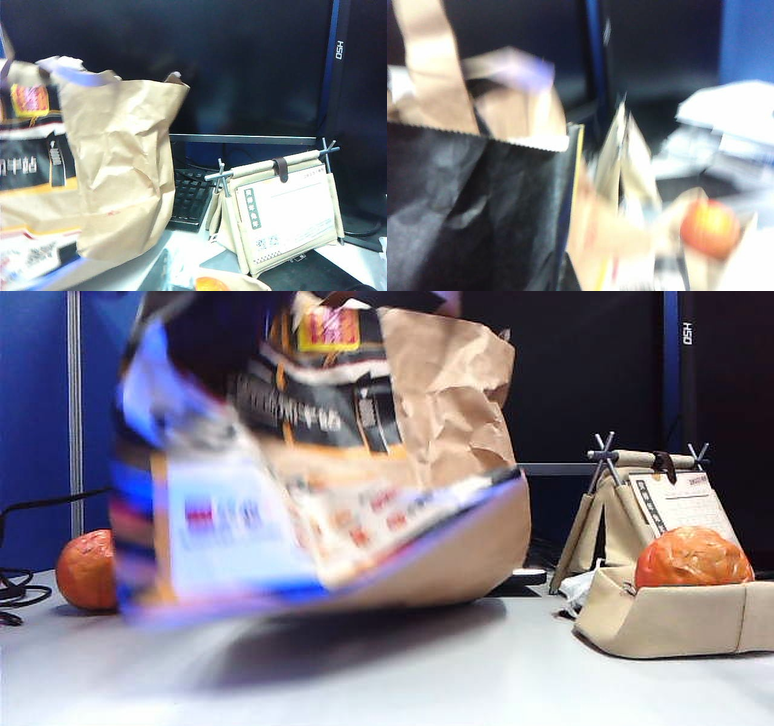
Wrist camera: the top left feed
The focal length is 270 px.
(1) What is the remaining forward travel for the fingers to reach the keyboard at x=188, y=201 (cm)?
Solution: 33.6
